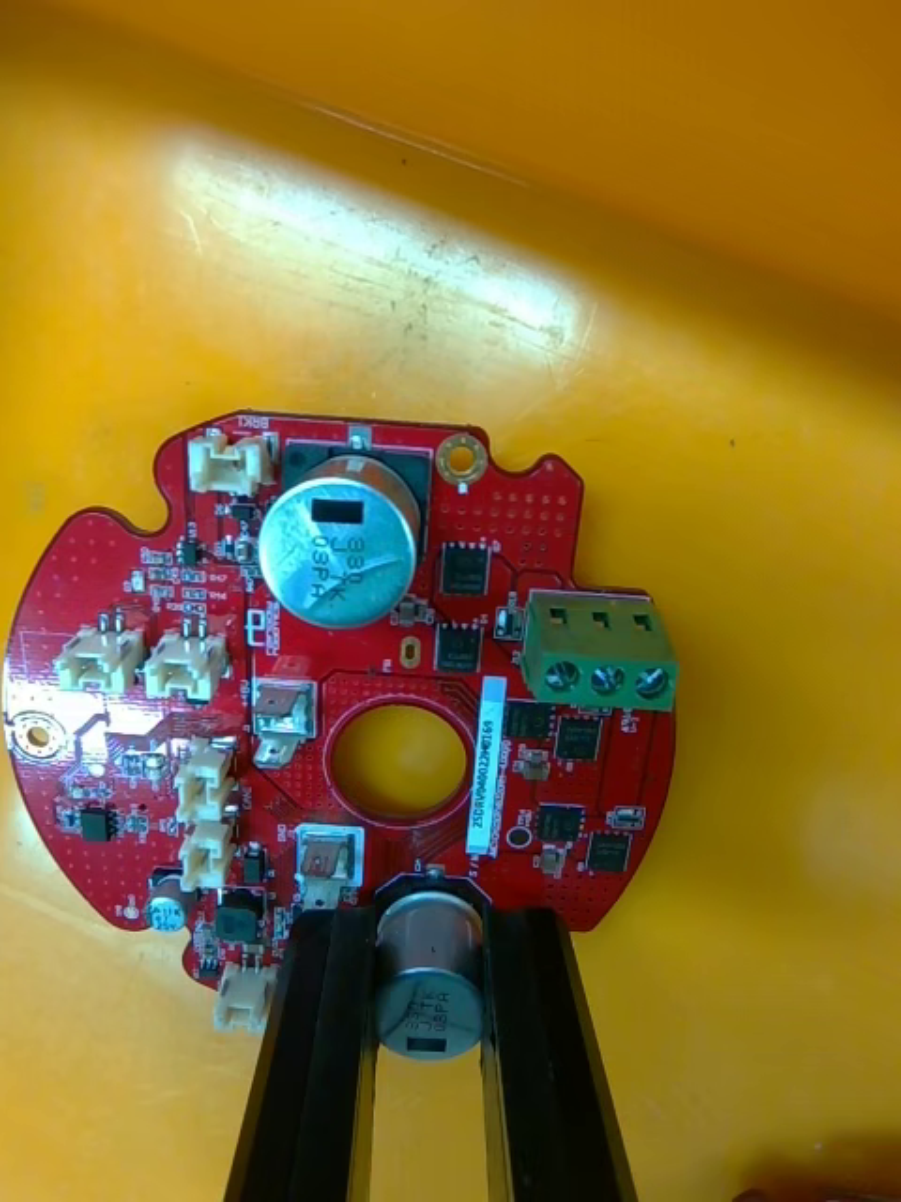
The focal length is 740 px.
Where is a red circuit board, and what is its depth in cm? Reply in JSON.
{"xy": [564, 789], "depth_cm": 10.4}
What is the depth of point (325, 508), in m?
0.085
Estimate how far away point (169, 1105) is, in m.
0.130
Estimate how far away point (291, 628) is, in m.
0.101
